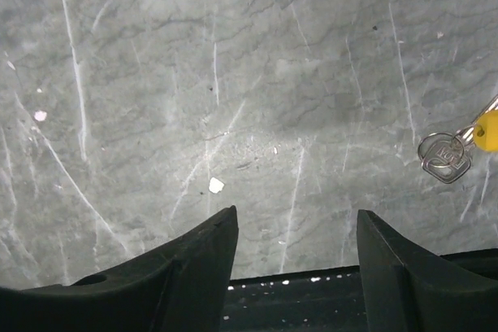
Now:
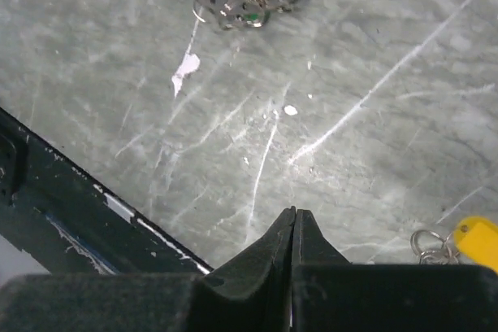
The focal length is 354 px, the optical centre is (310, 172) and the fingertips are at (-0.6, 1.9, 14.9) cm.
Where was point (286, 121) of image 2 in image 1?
[47, 128]
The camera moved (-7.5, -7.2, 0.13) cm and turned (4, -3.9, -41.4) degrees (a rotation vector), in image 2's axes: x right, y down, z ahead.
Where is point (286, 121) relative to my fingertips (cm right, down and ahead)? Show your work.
In image 1: (47, 128)
Lens distortion: small
With the camera's turn undone = (47, 128) rotated by (-4, 3.9, 41.4) degrees = (165, 8)
Parallax in x = 165 − 286 = -121 px
Pixels from centre = 165 − 310 = -145 px
Depth = (focal length × move right − pixels from centre × move ahead) ÷ parallax = (354 × (-7.5) − (-145) × 0.13) ÷ (-121) = (-2655 − (-18.85)) ÷ (-121) = -2636.15 ÷ (-121) = 21.8 cm
Right of the camera = (x − centre x) × depth ÷ focal length = (286 − 310) × 21.8 ÷ 354 = -1.5 cm
Down from the camera = (y − centre y) × depth ÷ focal length = (121 − 172) × 21.8 ÷ 354 = -3.1 cm
Offset = (right, down, depth) − fingertips = (-1.5, -3.1, 21.8) − (-0.6, 1.9, 14.9) = (-0.9, -5.0, 6.9) cm
Between the fingers? no
